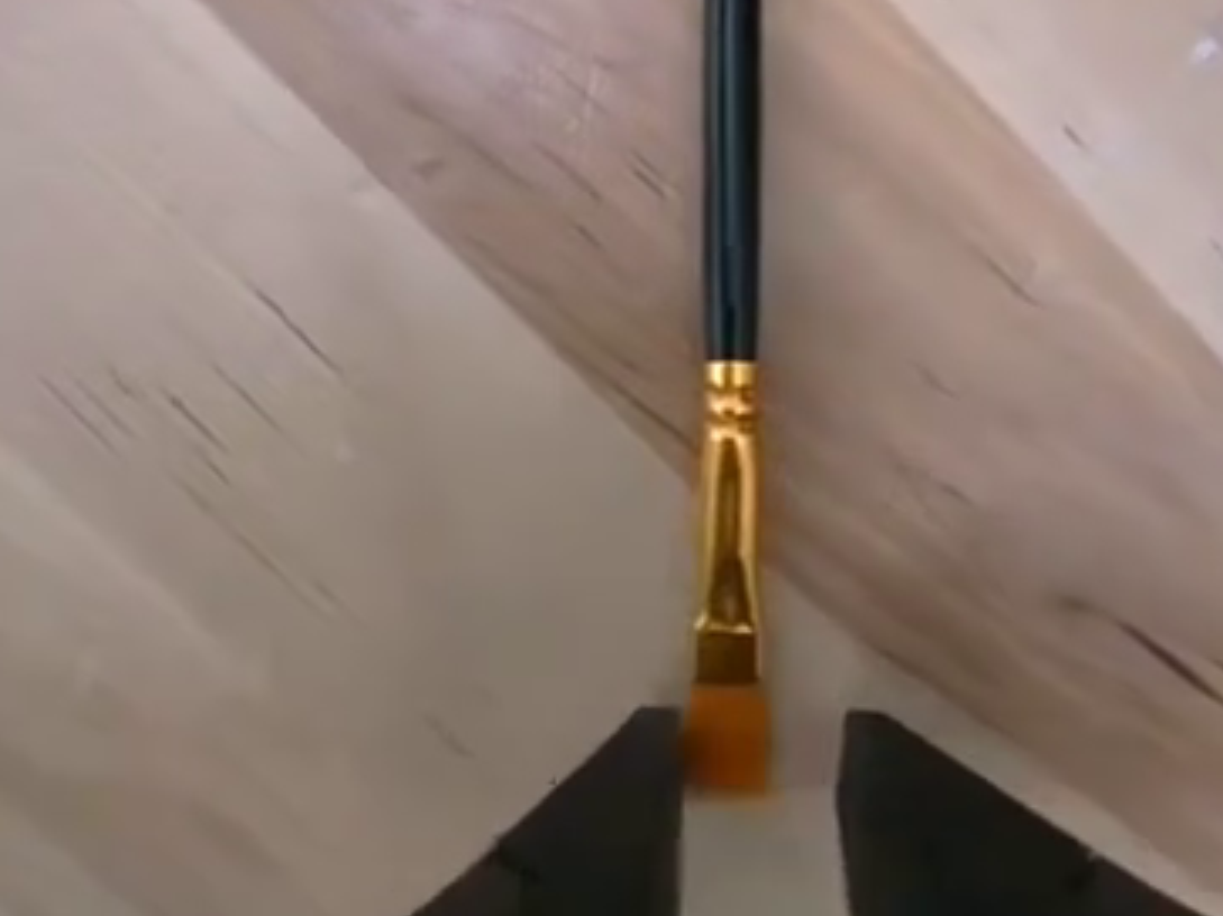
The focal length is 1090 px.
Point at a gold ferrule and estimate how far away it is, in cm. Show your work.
Location: (726, 621)
Endpoints: (727, 362), (727, 675)
Span in the image = 675 - 362 = 313 px
Actual span ≈ 2.7 cm
Distance from the camera = focal length · actual span / span in the image = 1090 · 2.7 / 313 = 9.4 cm
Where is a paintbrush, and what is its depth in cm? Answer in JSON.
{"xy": [726, 715], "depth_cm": 9.7}
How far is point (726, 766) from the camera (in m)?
0.098
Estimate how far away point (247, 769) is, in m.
0.098
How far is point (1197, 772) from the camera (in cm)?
9.9
